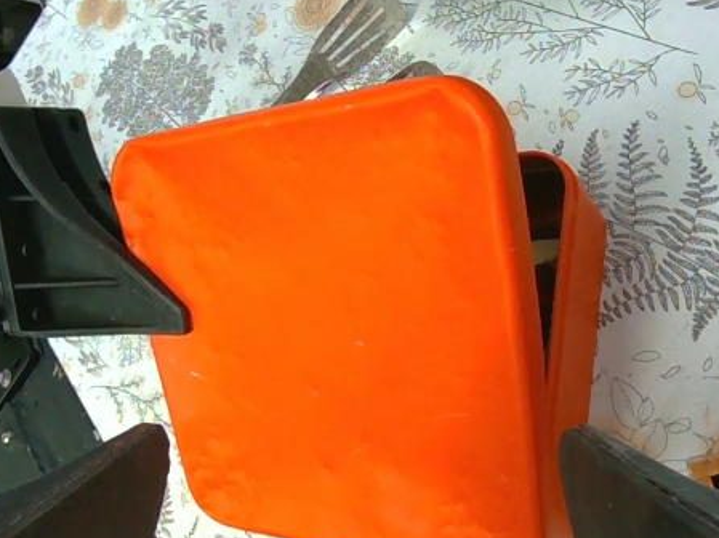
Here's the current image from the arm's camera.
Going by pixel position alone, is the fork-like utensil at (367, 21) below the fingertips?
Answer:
No.
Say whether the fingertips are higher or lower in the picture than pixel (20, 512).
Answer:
The fingertips are higher in the picture.
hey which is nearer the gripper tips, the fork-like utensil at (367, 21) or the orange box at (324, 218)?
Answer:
It's the orange box.
